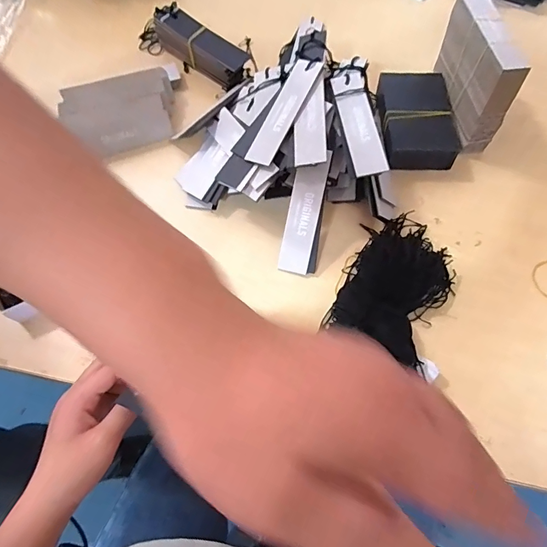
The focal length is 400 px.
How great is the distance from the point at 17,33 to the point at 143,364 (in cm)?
66.1

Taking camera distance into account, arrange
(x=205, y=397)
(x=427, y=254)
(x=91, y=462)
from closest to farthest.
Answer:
(x=205, y=397)
(x=91, y=462)
(x=427, y=254)

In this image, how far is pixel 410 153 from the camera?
1.484ft

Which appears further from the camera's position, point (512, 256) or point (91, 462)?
point (512, 256)

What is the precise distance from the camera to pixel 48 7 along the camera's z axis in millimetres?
614

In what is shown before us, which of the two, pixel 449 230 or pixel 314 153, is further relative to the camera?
pixel 449 230

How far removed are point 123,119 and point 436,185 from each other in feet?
1.229

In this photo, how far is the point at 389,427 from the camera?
0.122 m

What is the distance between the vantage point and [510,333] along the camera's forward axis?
38.6 cm

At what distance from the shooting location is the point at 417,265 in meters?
0.392

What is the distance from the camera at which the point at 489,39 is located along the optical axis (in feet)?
1.388

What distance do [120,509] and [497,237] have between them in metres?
0.558

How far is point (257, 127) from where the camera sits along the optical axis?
0.433 meters

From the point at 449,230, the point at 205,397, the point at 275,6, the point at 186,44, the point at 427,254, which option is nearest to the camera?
the point at 205,397

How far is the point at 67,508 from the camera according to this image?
0.309m

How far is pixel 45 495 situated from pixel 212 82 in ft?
1.656

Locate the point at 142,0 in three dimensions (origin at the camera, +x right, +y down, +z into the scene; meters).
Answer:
(-0.193, -0.404, 0.631)

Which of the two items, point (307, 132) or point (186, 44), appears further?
point (186, 44)

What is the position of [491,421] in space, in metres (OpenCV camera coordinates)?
(0.198, 0.135, 0.348)

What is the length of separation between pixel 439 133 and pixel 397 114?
5.2 centimetres

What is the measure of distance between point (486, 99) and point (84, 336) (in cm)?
46.1

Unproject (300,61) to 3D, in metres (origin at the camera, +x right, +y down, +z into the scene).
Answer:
(0.029, -0.222, 0.436)

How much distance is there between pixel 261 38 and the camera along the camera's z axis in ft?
1.927
